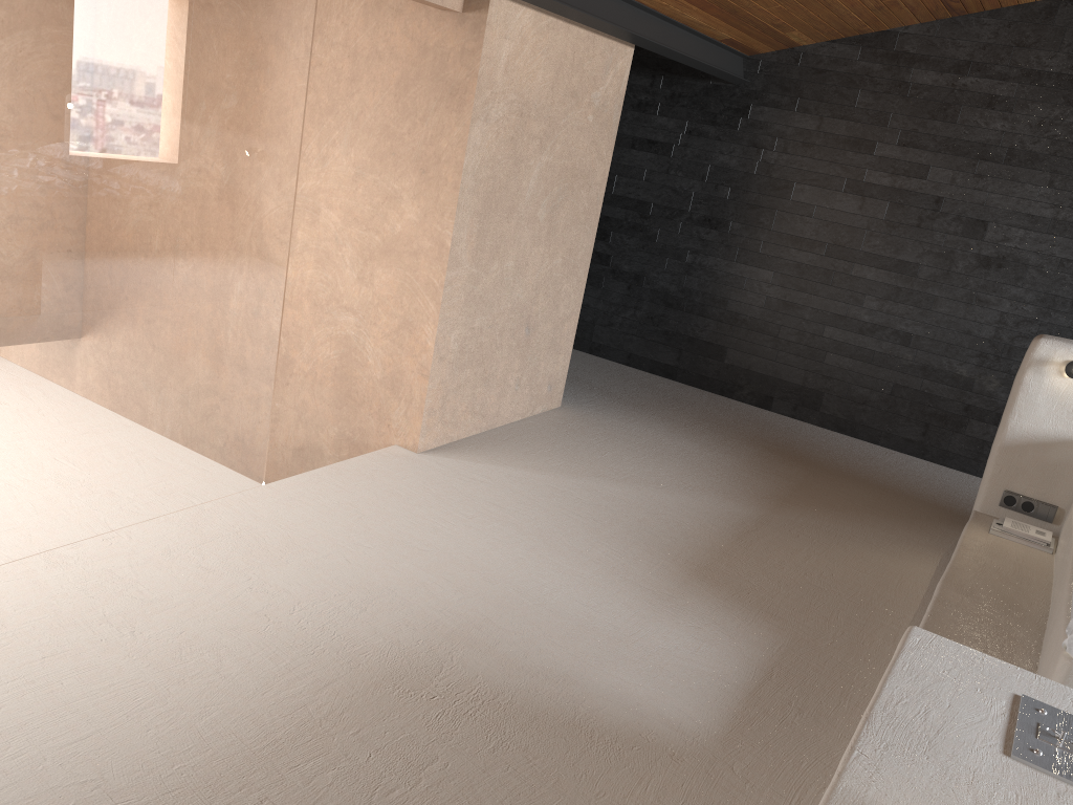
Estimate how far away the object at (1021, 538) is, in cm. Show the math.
Edges: (990, 525), (1055, 547)
True span ≈ 31.8 cm
Span in pixels = √((1055 − 990)² + (547 − 525)²) = 69 px
Focal length ≈ 930 px
Distance from the camera = focal length × true span ÷ span in pixels = 930 × 31.8 ÷ 69 = 428.6 cm
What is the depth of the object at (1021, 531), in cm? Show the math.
Edges: (1001, 521), (1051, 540)
True span ≈ 25.1 cm
Span in pixels = √((1051 − 1001)² + (540 − 521)²) = 53 px
Distance from the camera = focal length × true span ÷ span in pixels = 930 × 25.1 ÷ 53 = 440.4 cm
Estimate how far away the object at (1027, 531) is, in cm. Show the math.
Edges: (1003, 521), (1052, 540)
True span ≈ 24.5 cm
Span in pixels = √((1052 − 1003)² + (540 − 521)²) = 53 px
Distance from the camera = focal length × true span ÷ span in pixels = 930 × 24.5 ÷ 53 = 429.9 cm
